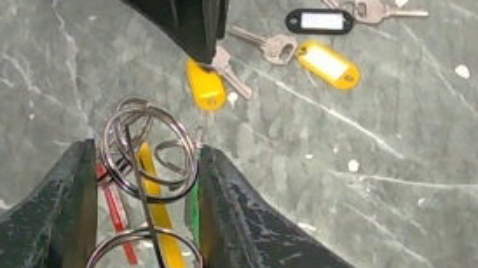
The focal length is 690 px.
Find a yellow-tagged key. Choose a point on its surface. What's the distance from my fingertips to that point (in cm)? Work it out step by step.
Where the fingertips would meet: pixel (164, 165), depth ~ 14.9 cm
Yellow-tagged key: pixel (318, 58), depth ~ 48.9 cm
Forward = object depth - fingertip depth = 48.9 - 14.9 = 34.0 cm
Right of the fingertips ~ 11.3 cm
Down from the fingertips ~ -3.4 cm
Total distance = sqrt(forward**2 + right**2 + down**2) = sqrt(34.0**2 + 11.3**2 + (-3.4)**2) = 36.0 cm
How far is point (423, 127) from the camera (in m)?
0.455
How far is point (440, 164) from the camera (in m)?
0.441
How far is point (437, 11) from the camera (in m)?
0.501
